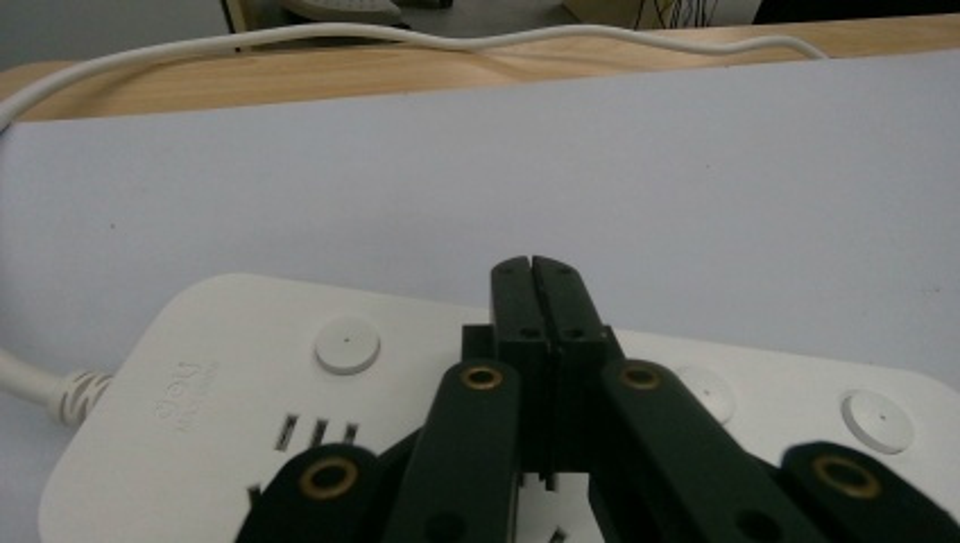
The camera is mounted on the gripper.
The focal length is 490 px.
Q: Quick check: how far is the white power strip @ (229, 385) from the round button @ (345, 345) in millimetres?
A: 25
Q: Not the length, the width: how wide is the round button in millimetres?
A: 14
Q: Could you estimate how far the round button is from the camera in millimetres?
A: 112
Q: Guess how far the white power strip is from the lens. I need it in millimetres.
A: 105
